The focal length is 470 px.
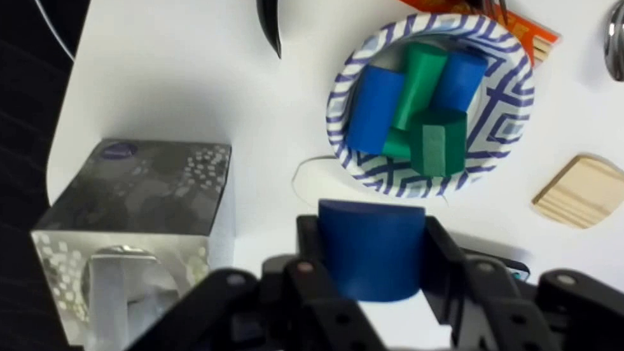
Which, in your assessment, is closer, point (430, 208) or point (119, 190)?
point (119, 190)

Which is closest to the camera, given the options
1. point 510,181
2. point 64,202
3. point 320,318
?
point 320,318

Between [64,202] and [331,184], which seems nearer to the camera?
[64,202]

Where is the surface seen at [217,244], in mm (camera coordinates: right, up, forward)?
(-68, -49, 327)

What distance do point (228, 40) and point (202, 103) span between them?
0.186 feet

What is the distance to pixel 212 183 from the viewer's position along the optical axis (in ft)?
1.118

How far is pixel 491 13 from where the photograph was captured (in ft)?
1.125

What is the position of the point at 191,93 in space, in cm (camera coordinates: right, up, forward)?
(-9.7, 6.6, 37.4)

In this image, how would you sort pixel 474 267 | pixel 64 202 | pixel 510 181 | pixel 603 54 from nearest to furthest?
pixel 474 267 → pixel 64 202 → pixel 603 54 → pixel 510 181

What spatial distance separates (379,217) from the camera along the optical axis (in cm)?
14.9

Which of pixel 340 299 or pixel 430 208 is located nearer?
pixel 340 299

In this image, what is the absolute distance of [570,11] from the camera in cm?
35.3

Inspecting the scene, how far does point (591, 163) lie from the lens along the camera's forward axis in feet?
1.377

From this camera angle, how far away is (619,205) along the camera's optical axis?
17.66 inches

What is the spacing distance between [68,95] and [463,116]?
30.6 cm

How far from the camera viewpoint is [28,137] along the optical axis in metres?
1.149

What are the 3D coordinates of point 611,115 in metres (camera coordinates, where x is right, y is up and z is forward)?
(0.243, 0.048, 0.400)

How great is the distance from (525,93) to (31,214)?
4.370 ft

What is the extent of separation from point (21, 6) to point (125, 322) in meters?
0.990

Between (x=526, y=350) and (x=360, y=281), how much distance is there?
65 mm

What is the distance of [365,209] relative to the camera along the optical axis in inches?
6.11

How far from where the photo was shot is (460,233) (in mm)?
465

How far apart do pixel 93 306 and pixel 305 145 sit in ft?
0.697
